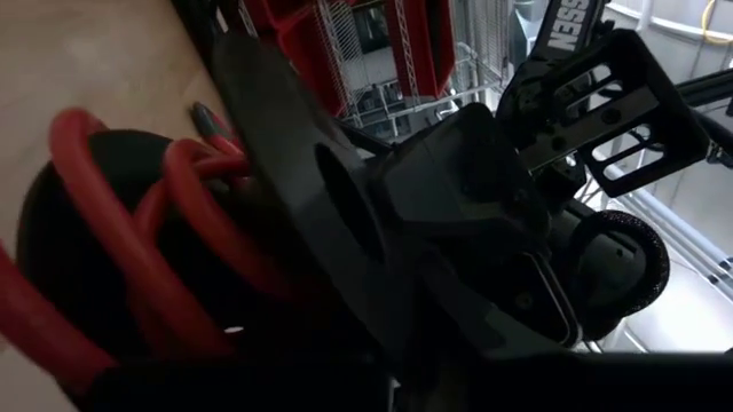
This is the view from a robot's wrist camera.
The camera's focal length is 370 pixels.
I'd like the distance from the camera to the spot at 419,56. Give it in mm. 1836 mm
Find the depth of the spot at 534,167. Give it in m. 0.149 m
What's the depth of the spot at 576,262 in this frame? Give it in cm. 21.2 cm
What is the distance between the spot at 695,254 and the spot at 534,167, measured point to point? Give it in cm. 319.4 cm
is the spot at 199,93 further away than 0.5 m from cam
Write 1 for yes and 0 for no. 0
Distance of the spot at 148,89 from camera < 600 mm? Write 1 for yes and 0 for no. 1
